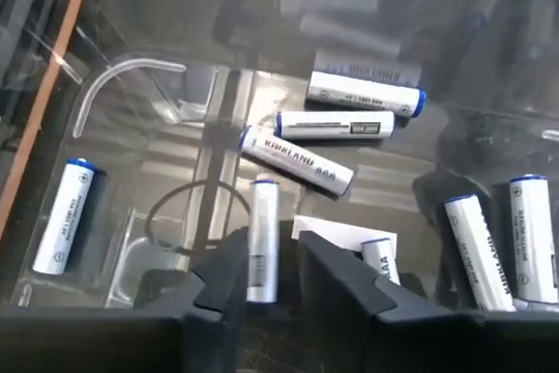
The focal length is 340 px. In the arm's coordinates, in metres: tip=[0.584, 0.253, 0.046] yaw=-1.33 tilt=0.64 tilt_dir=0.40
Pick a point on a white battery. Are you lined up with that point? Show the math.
White battery: at (262, 233)
Spot straight below the gripper: (275, 251)
Gap right in the image ~ -0.004 m
Gap up in the image ~ 0.006 m
Image right, in the arm's axes = (cos(yaw), sin(yaw)) = (cos(-1.33), sin(-1.33)) = (0.238, -0.971)
Image up, in the arm's axes = (-sin(yaw), cos(yaw)) = (0.971, 0.238)
Move = gap right * image right + gap up * image up = -0.004 * (0.238, -0.971) + 0.006 * (0.971, 0.238) = (0.005, 0.005) m
Goal = tip + move = (0.584, 0.253) + (0.005, 0.005) = (0.589, 0.258) m
Distance to move = sqrt(0.005**2 + 0.005**2) = 0.007 m
Lined up (within 0.02 m)? 0.007 < 0.02, so yes
